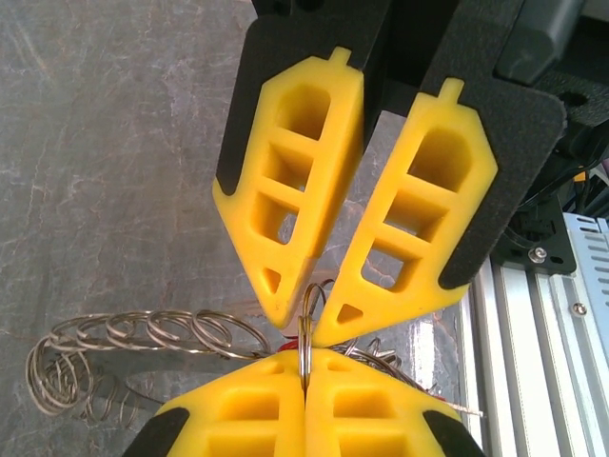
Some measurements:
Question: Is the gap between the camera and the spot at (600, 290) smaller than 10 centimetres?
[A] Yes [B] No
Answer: B

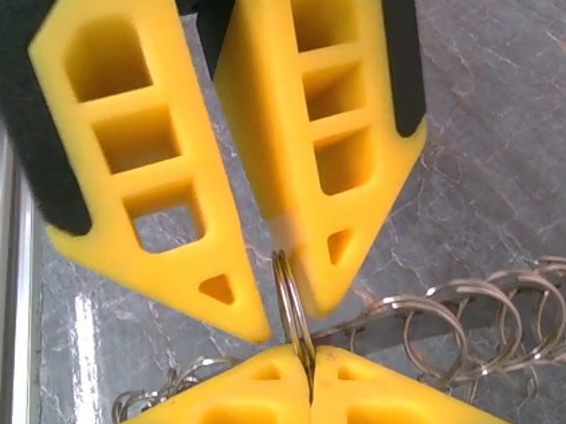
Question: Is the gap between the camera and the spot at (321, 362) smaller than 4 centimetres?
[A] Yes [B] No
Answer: B

